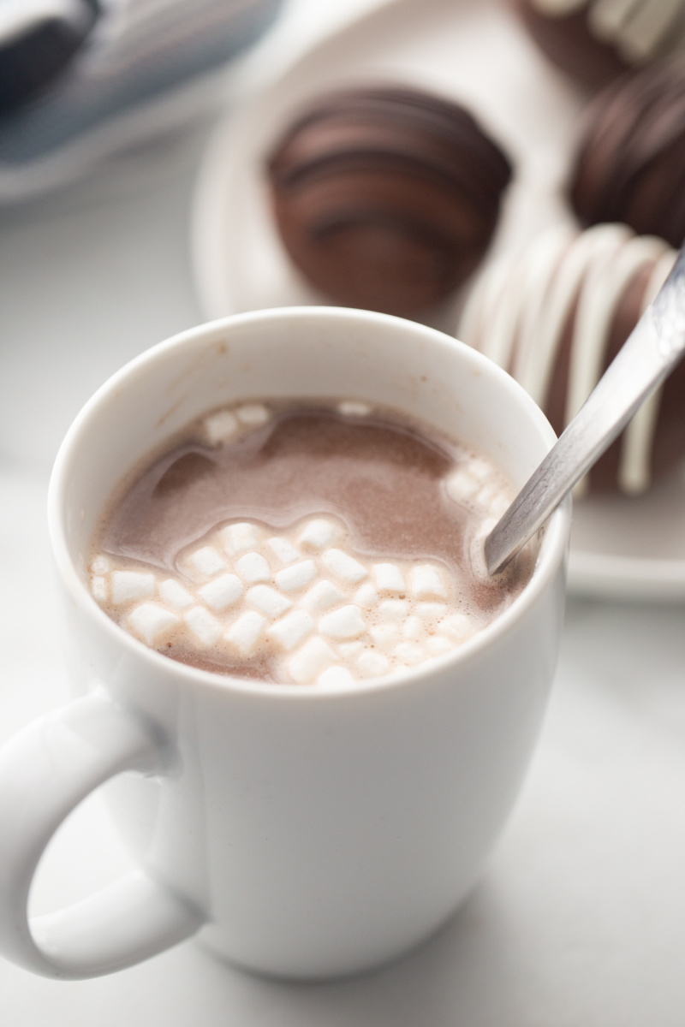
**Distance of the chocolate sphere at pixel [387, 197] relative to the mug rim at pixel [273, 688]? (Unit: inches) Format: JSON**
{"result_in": 7.4}

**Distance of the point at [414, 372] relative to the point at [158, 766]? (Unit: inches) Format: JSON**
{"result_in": 3.2}

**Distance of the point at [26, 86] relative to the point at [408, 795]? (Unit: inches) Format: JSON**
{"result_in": 9.2}

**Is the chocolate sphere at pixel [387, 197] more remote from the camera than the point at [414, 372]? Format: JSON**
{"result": true}

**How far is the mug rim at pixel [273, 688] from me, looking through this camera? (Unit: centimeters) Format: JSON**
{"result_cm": 23.1}

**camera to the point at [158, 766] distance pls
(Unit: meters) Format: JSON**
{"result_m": 0.246}

